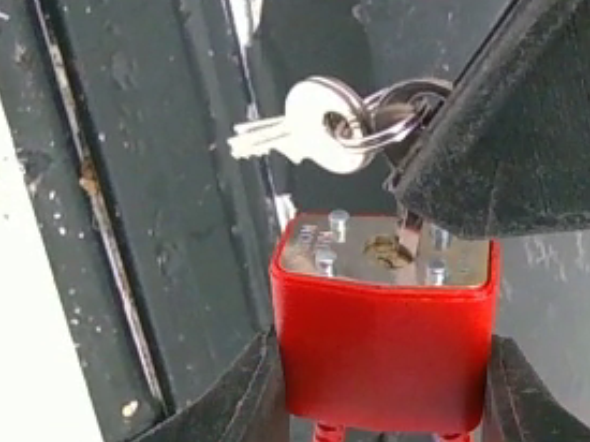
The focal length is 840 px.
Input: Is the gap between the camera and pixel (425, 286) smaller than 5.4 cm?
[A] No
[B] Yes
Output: A
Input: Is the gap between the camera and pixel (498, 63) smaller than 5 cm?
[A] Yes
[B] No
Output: B
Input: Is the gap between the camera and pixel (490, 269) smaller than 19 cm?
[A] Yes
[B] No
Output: A
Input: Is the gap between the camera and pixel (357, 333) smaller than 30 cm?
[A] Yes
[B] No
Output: A
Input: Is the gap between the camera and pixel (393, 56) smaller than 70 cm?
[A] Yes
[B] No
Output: A
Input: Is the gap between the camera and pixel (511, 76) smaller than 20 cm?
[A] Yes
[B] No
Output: A
